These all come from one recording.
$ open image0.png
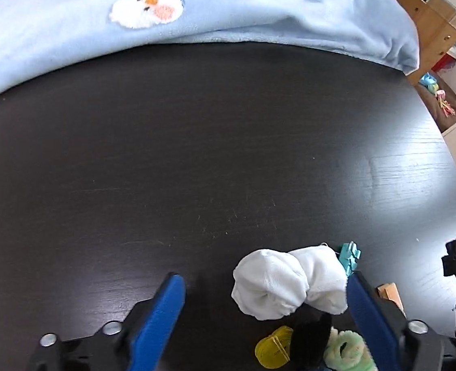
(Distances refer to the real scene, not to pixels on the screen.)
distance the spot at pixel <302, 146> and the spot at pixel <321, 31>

17.7 centimetres.

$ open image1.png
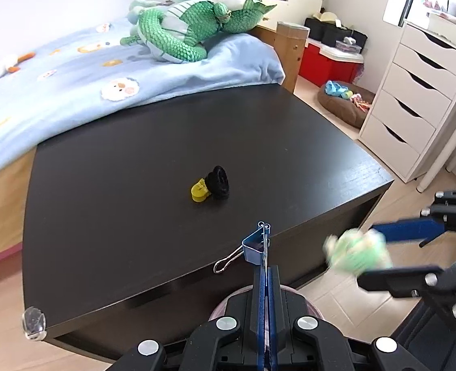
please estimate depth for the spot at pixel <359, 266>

13.6 centimetres.

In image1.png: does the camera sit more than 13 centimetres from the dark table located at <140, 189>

Yes.

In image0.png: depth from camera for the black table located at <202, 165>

18.1 centimetres.

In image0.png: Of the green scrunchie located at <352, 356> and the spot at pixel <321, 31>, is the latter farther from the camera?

Yes.

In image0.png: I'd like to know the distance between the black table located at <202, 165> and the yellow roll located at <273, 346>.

13.0 centimetres.

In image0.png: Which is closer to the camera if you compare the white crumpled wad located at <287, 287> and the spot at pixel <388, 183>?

The white crumpled wad located at <287, 287>.

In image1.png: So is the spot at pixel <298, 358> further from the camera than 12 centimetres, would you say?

No.

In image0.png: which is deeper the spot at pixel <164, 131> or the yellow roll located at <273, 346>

The spot at pixel <164, 131>.

